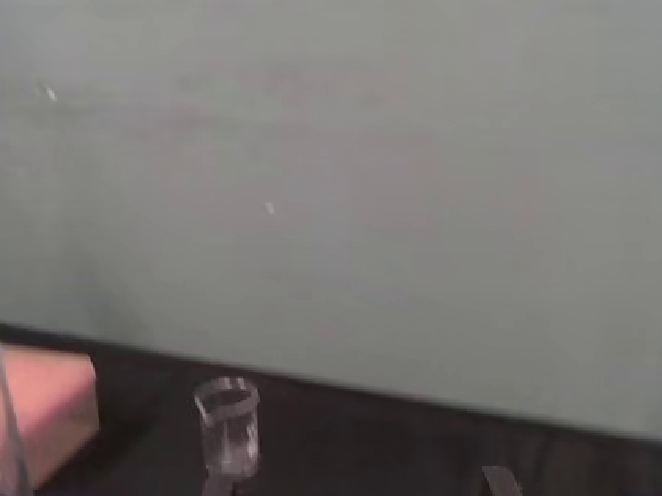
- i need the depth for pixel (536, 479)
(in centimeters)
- 38.3 cm
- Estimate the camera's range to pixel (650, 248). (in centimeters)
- 64.3 cm
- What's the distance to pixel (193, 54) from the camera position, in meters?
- 0.752 m
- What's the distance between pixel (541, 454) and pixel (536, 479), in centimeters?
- 2.7 cm
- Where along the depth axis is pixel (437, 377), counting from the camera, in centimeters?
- 77.4 cm
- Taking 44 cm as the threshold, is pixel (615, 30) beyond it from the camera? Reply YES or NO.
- YES
